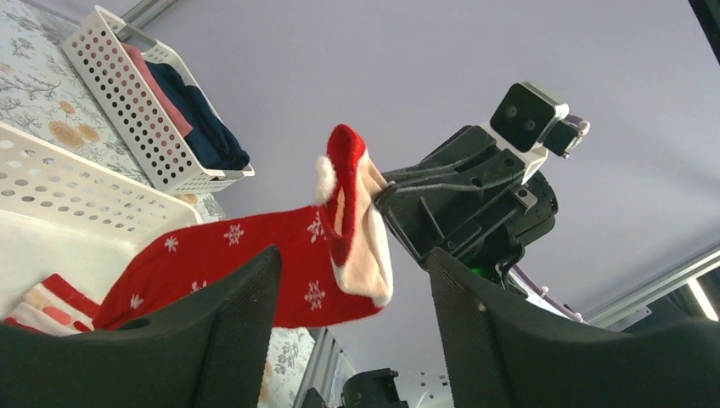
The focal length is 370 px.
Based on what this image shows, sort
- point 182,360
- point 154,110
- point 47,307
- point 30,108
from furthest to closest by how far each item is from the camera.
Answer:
point 154,110, point 30,108, point 47,307, point 182,360

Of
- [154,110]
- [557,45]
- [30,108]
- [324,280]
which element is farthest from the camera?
[557,45]

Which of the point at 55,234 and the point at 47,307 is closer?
the point at 47,307

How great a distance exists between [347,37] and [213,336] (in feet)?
2.47

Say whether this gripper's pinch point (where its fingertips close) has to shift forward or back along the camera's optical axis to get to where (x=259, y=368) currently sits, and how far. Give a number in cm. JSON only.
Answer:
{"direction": "back", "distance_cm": 3.3}

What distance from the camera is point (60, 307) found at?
12.10 inches

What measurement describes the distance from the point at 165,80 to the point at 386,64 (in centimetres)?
43.0

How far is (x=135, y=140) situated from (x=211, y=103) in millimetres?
252

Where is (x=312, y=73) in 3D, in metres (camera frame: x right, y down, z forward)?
(-0.102, -0.275, 0.746)

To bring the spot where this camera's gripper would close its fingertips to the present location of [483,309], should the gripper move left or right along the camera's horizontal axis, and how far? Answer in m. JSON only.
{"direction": "right", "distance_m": 0.031}

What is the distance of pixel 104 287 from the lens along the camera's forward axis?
1.206ft

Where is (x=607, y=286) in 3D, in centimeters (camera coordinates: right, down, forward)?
(54.0, 17.2, 79.4)

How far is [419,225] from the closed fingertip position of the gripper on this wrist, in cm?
10.5

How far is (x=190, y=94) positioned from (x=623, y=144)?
0.88 meters

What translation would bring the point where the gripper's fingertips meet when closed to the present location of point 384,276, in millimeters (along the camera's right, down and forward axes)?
(13, 14, 22)

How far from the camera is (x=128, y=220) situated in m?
0.41

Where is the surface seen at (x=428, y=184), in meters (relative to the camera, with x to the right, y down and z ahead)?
(0.040, -0.014, 0.218)

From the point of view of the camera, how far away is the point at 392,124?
75.7 centimetres

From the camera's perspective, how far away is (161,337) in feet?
0.20

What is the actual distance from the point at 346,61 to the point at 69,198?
21.67 inches

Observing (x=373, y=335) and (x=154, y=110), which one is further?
(x=373, y=335)

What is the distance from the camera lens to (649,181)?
760mm

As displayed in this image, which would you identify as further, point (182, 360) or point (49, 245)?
point (49, 245)

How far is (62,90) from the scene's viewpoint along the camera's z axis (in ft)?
1.60

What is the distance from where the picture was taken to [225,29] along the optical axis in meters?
0.74

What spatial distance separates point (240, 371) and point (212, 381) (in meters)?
0.02

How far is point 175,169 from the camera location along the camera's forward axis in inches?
21.02
